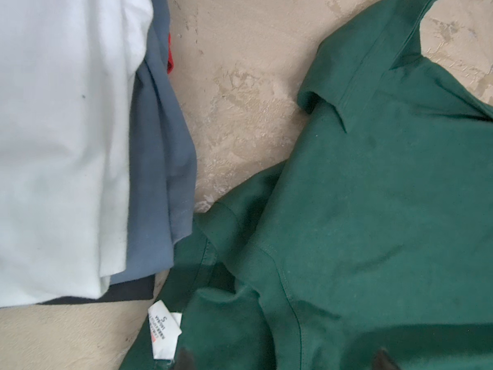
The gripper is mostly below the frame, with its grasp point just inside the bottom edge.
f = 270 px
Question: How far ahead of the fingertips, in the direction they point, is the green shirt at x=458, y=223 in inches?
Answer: 6.9

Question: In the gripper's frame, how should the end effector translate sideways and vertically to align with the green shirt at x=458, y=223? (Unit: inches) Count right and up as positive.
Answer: (7.0, -2.0)

